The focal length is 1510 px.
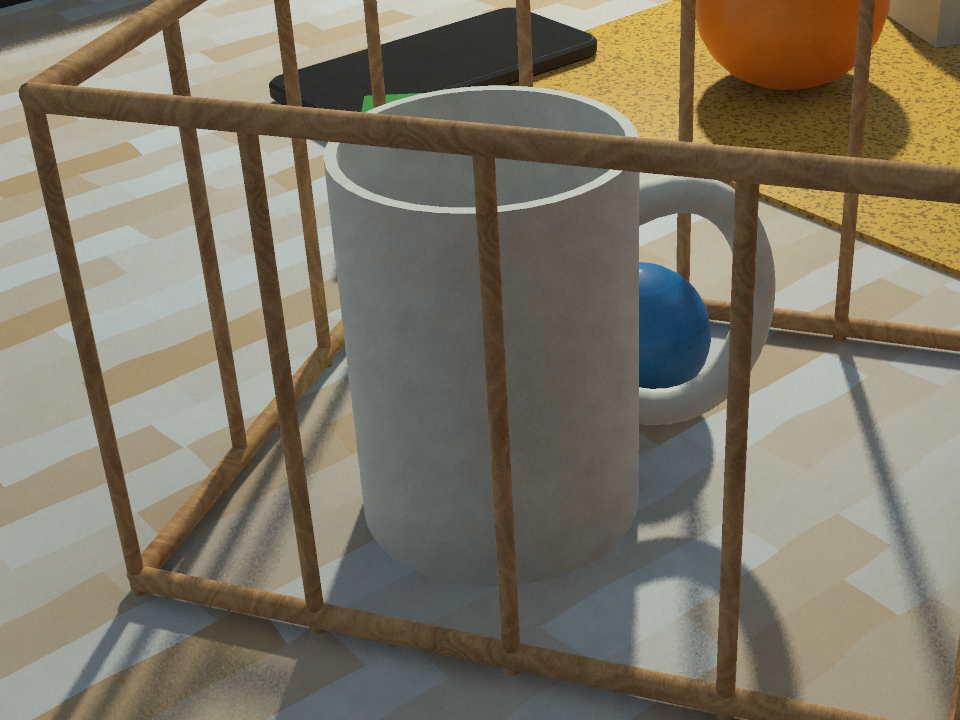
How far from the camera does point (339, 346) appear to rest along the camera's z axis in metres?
0.487

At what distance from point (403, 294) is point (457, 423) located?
0.117 ft

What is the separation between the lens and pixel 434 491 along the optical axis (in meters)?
0.378

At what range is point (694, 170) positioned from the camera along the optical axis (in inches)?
10.88

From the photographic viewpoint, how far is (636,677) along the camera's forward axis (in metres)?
0.348

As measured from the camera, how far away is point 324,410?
465mm

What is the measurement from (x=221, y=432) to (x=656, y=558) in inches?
5.58

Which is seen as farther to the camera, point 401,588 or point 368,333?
point 401,588

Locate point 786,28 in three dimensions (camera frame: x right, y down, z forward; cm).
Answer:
(12.4, -13.4, 61.4)

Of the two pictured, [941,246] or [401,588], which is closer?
[401,588]

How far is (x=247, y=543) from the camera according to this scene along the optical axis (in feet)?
1.346

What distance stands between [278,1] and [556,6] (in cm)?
37.6

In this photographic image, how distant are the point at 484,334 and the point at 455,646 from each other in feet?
0.291

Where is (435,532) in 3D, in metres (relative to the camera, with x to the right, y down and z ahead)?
(-0.011, 0.044, 0.385)

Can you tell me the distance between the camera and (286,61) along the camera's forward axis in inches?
17.01

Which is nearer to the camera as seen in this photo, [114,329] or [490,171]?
[490,171]

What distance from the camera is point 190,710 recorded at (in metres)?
0.357
